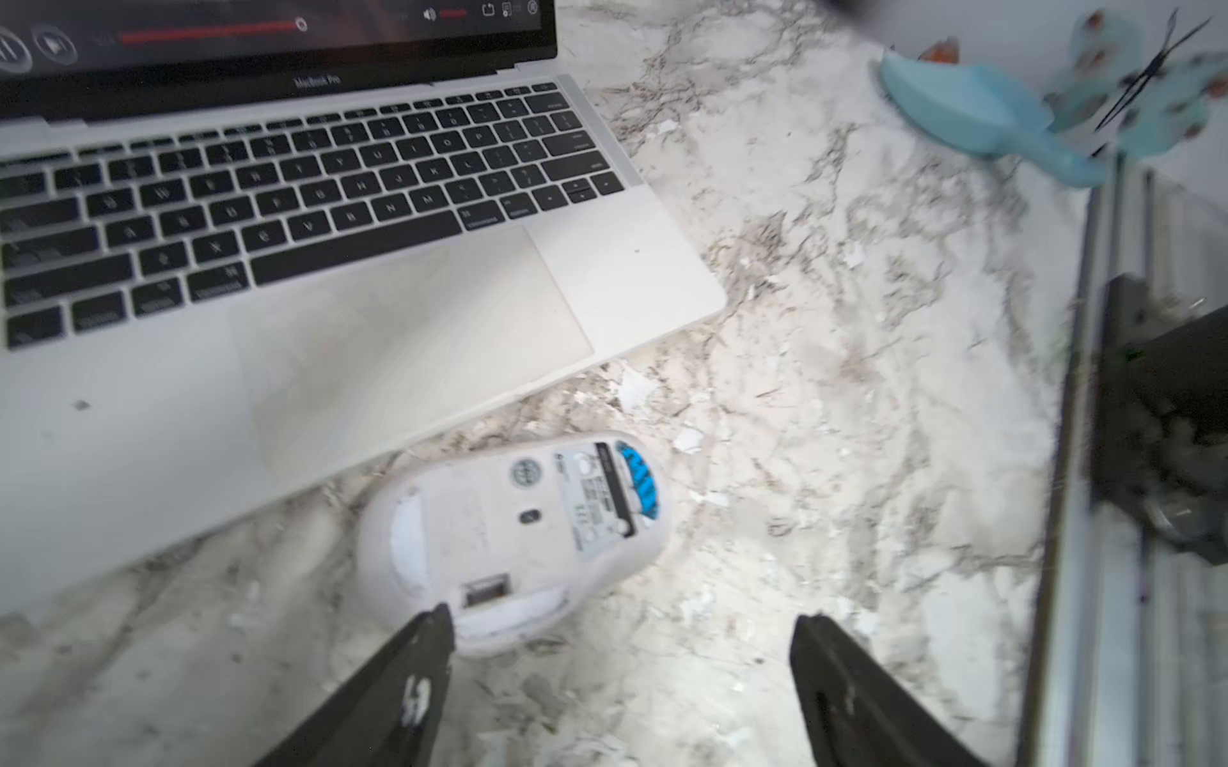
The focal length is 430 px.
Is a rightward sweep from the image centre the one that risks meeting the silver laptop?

no

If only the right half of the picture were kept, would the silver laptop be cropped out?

yes

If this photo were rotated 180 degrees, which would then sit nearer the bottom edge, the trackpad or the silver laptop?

the silver laptop

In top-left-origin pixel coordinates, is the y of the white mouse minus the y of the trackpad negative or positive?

positive

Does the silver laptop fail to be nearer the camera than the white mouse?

yes

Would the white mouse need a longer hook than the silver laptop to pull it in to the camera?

no

